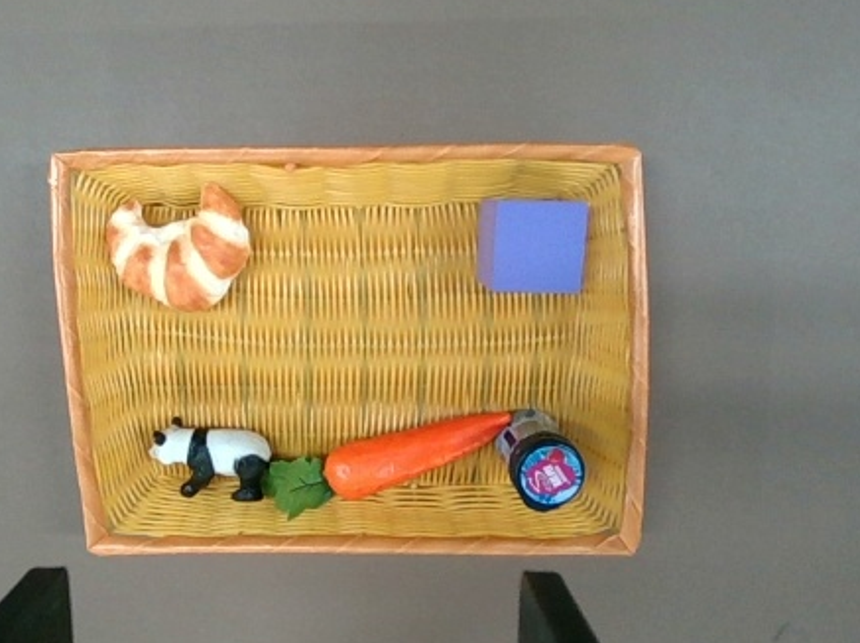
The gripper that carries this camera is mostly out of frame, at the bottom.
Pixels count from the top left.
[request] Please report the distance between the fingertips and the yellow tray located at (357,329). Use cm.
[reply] 41.8 cm
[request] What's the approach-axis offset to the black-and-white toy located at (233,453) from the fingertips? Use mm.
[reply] 392 mm
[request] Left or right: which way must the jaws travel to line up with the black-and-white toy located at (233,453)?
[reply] Left
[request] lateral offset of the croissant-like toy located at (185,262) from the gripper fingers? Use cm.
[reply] Left: 9.8 cm
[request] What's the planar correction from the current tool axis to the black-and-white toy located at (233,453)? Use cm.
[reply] Left: 7.1 cm; down: 6.4 cm
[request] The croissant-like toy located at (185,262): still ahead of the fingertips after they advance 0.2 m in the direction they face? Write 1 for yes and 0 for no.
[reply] 1
